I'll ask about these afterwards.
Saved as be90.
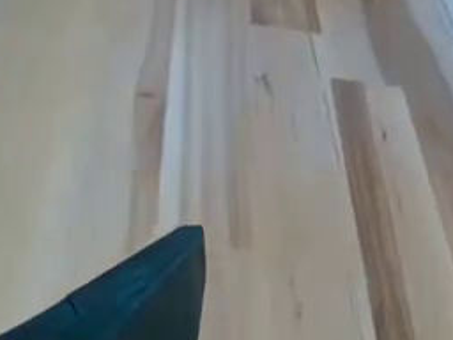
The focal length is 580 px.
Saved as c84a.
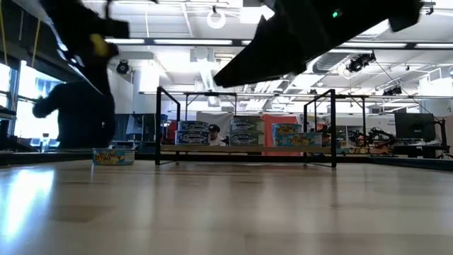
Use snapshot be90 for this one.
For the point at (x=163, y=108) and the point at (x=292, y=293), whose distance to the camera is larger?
The point at (x=163, y=108).
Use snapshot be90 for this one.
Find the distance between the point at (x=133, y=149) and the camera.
About 27 centimetres.
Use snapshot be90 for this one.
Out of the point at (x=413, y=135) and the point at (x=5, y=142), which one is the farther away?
The point at (x=413, y=135).
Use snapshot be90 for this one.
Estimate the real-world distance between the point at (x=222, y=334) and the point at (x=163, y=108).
About 12 centimetres.
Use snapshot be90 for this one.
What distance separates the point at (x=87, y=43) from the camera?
About 31 centimetres.
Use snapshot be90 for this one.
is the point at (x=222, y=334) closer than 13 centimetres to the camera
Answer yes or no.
No.
